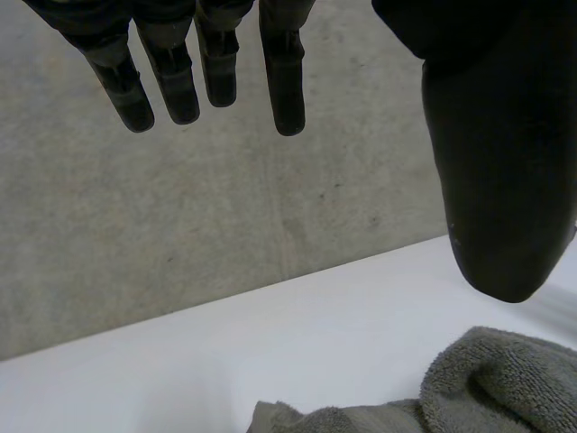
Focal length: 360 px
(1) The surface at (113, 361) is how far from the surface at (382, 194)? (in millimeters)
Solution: Best guess: 582 millimeters.
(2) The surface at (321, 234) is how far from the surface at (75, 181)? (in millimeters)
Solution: Best guess: 450 millimeters.
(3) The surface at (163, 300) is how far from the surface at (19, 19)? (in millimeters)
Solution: Best guess: 488 millimeters.
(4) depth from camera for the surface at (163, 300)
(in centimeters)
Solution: Approximately 64.6 centimeters.
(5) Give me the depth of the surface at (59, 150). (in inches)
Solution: About 21.8 inches from the camera.
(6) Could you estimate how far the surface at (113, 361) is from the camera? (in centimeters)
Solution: Somewhere near 52.7 centimeters.
